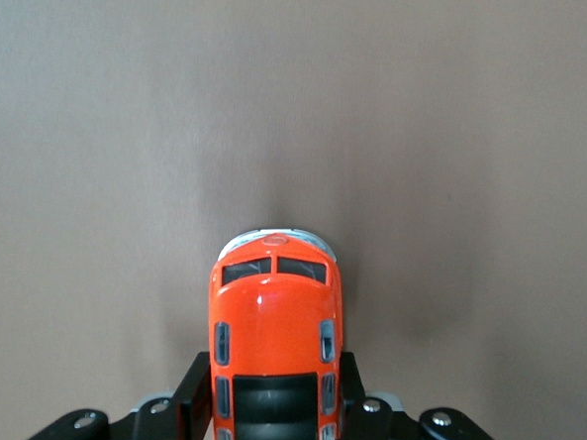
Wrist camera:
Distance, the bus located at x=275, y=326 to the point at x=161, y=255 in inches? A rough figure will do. 3 inches
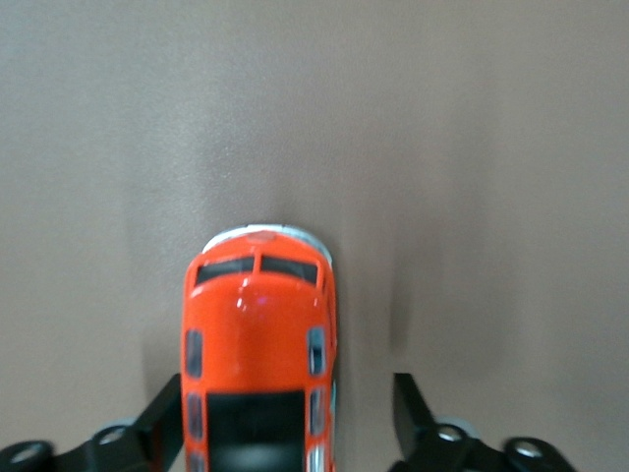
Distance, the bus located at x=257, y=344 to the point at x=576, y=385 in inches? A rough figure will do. 5 inches
